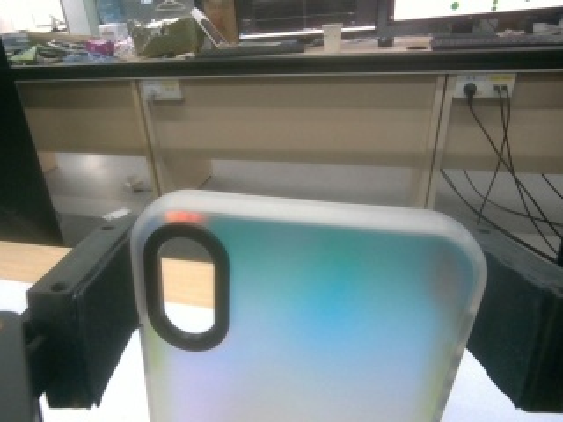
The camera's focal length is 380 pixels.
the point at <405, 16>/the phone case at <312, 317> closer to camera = the phone case at <312, 317>
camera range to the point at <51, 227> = 1371 millimetres
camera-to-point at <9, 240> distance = 1394 millimetres
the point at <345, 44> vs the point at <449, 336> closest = the point at <449, 336>
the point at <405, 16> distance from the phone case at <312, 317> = 1791 millimetres
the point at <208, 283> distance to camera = 444 millimetres
